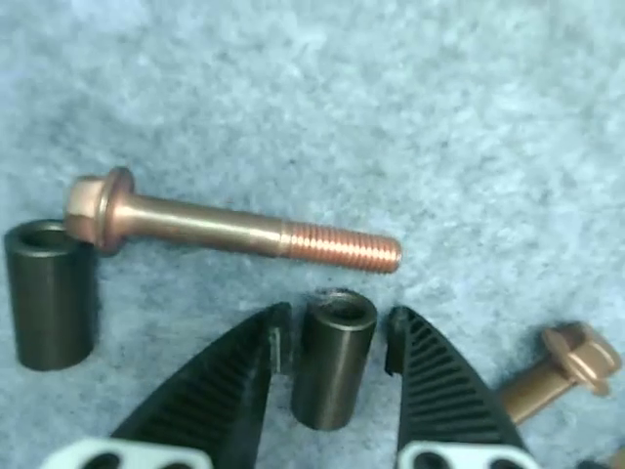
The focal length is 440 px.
* **point-to-point distance the long copper bolt at (229,230)–the dark sleeve at (332,362) (millimetres):** 40
* **the dark sleeve major axis length (millimetres):** 37
* **width (the dark sleeve) (millimetres):** 17
